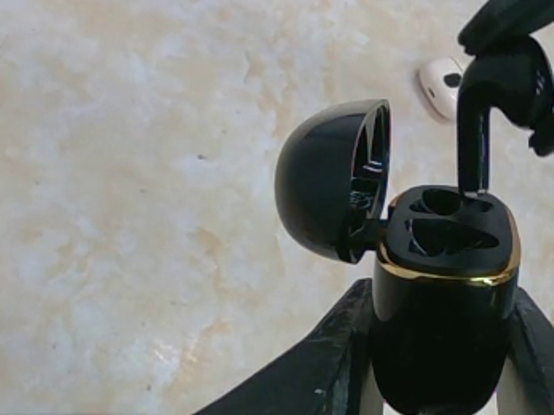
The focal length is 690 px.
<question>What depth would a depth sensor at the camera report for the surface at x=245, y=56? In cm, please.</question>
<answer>50 cm.</answer>
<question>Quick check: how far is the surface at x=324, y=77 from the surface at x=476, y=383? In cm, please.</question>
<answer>43 cm.</answer>
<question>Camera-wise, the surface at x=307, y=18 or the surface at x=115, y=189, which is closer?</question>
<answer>The surface at x=115, y=189.</answer>
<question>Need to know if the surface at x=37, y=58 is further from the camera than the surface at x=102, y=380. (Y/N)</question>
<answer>Y.</answer>
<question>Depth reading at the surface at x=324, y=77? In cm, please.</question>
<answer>52 cm.</answer>
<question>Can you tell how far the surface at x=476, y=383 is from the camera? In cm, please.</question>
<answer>10 cm.</answer>
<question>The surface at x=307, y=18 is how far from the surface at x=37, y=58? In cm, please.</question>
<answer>19 cm.</answer>
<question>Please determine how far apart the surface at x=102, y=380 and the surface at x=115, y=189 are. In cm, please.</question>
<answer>11 cm.</answer>
